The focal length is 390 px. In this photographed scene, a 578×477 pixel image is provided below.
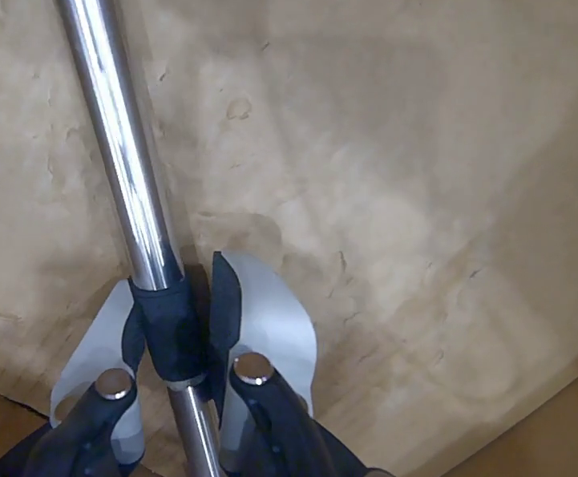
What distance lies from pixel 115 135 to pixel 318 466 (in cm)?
10.5

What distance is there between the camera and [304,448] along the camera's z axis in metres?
0.07

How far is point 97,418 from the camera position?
0.232 ft

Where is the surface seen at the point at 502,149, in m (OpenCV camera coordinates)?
(0.076, -0.031, 0.163)

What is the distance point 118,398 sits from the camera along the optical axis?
0.08m

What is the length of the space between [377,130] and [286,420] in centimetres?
10.9

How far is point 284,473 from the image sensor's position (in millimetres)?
71

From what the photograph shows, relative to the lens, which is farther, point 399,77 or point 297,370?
point 399,77

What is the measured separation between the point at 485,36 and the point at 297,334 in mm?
121

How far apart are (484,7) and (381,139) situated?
0.05m

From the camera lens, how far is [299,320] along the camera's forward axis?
104 mm

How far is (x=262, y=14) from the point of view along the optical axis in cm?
13.0

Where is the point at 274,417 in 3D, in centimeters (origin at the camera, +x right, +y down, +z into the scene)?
(-0.3, 3.7, 7.8)

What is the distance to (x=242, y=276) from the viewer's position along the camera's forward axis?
0.366 ft

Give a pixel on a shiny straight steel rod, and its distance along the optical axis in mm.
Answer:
(111, 107), 114 mm

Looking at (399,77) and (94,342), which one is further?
(399,77)

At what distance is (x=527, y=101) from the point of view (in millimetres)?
159
